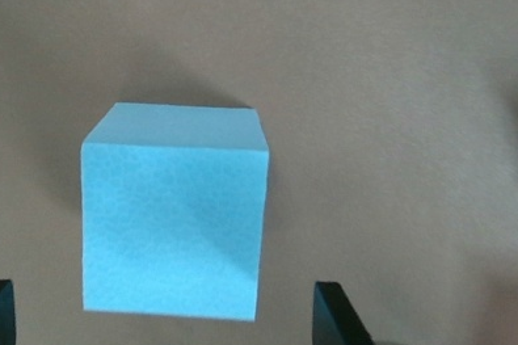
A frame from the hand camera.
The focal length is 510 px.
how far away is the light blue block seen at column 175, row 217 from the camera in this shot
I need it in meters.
0.155 meters
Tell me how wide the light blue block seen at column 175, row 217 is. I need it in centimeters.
5.6 centimeters
